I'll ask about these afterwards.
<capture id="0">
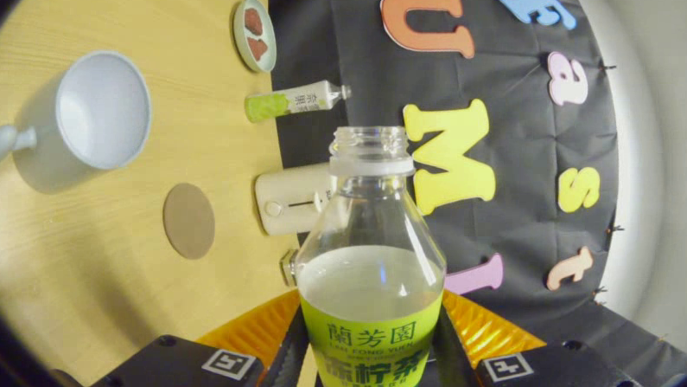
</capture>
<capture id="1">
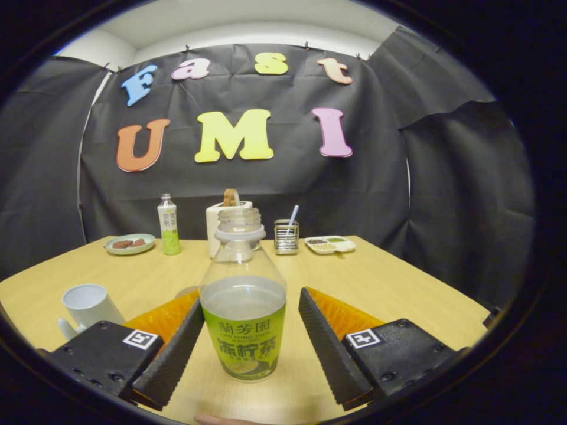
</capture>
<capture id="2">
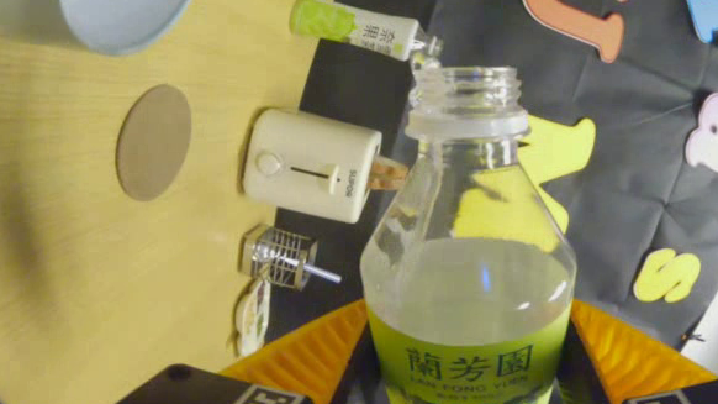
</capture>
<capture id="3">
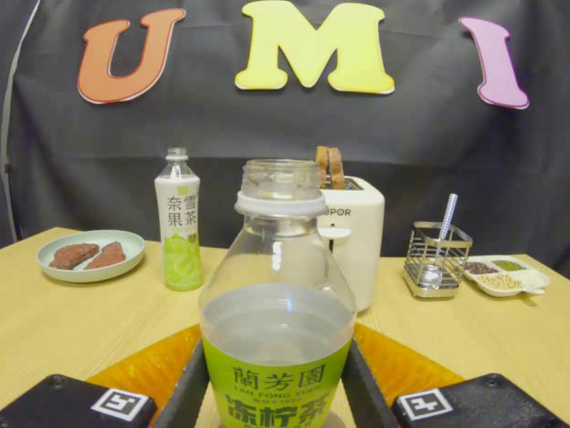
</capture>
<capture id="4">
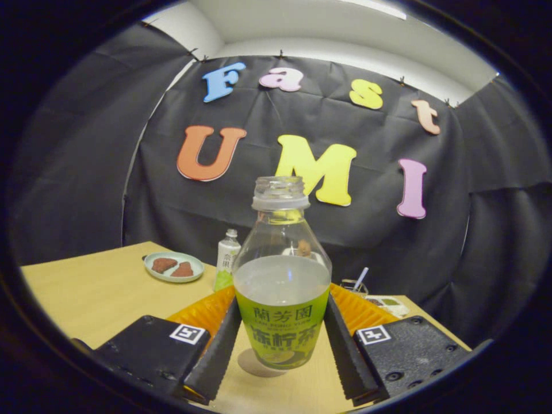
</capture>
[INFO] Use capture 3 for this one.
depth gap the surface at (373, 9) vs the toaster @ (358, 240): 0.211 m
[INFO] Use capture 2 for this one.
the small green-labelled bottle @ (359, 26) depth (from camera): 0.462 m
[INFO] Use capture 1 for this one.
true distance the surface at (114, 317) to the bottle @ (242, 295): 0.197 m
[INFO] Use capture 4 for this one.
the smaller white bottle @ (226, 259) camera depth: 0.467 m
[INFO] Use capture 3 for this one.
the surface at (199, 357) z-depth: 0.109 m
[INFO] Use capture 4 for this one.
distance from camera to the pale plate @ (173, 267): 0.527 m
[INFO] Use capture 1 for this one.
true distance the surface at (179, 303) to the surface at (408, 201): 1.053 m
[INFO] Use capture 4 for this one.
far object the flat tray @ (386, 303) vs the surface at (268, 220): the flat tray @ (386, 303)
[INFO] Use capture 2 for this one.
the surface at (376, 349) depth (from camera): 0.125 m
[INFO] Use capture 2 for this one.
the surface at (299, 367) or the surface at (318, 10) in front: the surface at (299, 367)
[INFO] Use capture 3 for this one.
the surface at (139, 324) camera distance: 0.302 m
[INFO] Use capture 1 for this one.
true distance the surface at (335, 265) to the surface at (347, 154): 0.590 m
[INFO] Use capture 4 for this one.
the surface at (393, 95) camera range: 0.724 m
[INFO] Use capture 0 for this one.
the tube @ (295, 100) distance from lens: 0.520 m
